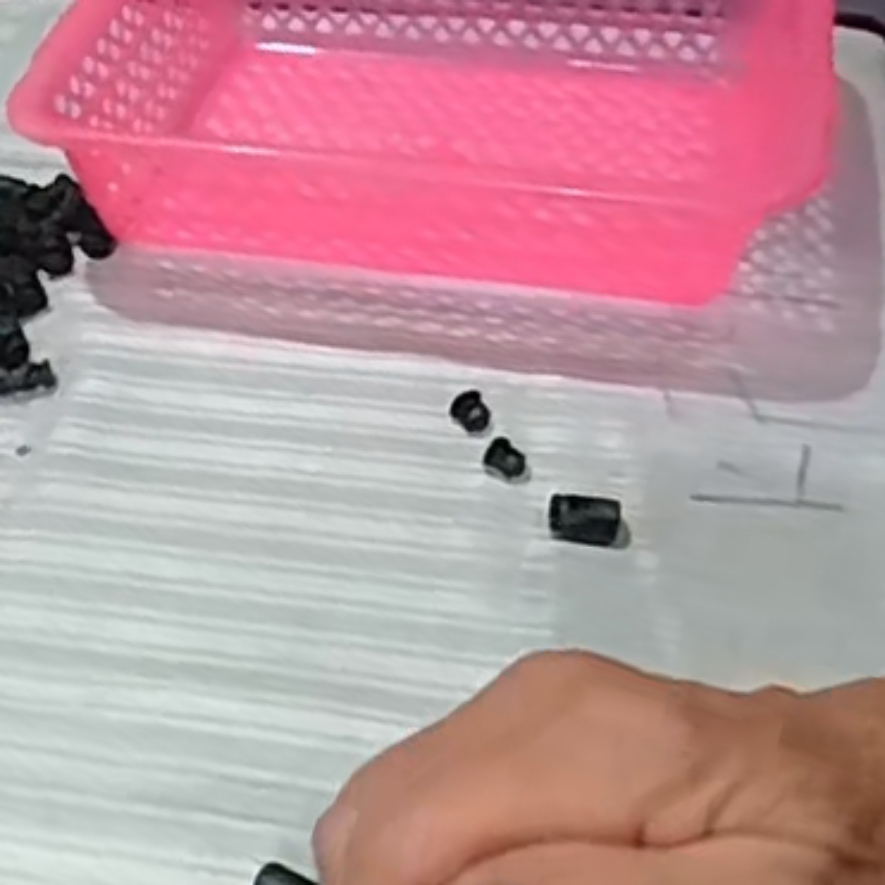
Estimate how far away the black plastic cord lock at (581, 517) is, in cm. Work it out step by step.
Endpoints: (546, 515), (624, 525)
True span ≈ 2.5 cm
Apparent span = √((624 − 546)² + (525 − 515)²) = 79 px
Focal length ≈ 1350 px
Depth = focal length × true span / apparent span = 1350 × 2.5 / 79 = 42.7 cm
